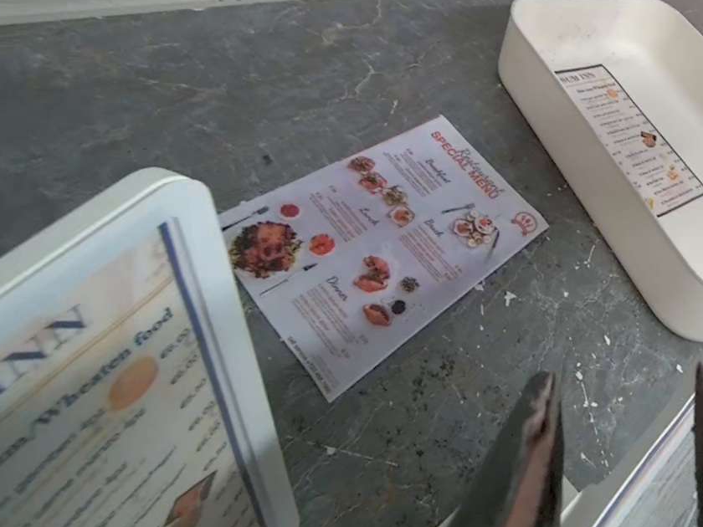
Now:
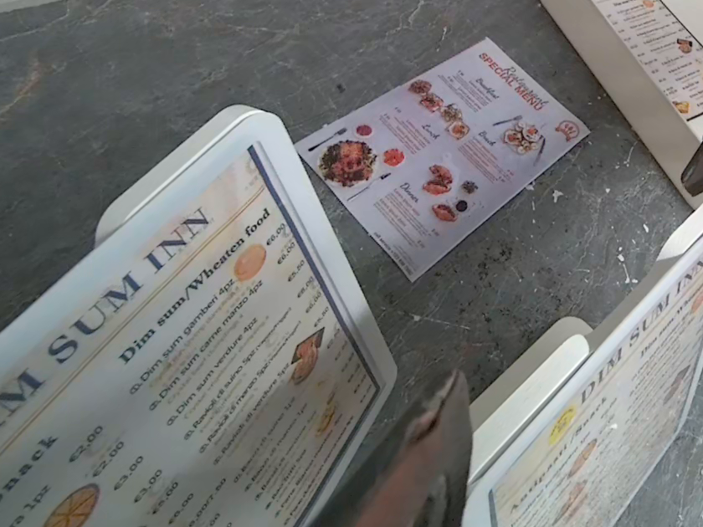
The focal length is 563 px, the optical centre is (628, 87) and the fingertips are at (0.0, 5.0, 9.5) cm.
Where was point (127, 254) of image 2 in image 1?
out of view
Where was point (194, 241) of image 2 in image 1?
[59, 353]
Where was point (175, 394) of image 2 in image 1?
out of view
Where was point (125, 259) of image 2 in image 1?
out of view
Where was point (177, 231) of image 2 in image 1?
[36, 338]
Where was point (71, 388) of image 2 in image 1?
out of view
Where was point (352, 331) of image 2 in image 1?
[251, 472]
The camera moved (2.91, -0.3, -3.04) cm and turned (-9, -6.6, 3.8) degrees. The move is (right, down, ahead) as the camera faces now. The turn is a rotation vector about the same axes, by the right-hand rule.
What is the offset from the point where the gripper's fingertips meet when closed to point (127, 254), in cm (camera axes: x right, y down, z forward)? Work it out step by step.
Same point in image 1: out of view, so can't triangulate
Depth by eye ~ 17.1 cm
Right of the camera ~ -15.2 cm
Down from the camera ~ 4.8 cm
Offset = (right, down, depth) - fingertips = (-15.2, 4.8, 17.1) - (0.0, 5.0, 9.5) = (-15.2, -0.2, 7.6) cm
Would closing now pinch that exact spot? no
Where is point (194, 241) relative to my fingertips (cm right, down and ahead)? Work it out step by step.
Same point in image 1: (59, 353)
Lens distortion: small, but non-square pixels can throw off triangulation
Depth by eye ~ 19.3 cm
Right of the camera ~ -14.9 cm
Down from the camera ~ 5.0 cm
Offset = (right, down, depth) - fingertips = (-14.9, 5.0, 19.3) - (0.0, 5.0, 9.5) = (-14.9, 0.0, 9.8) cm
Would closing now pinch that exact spot? no
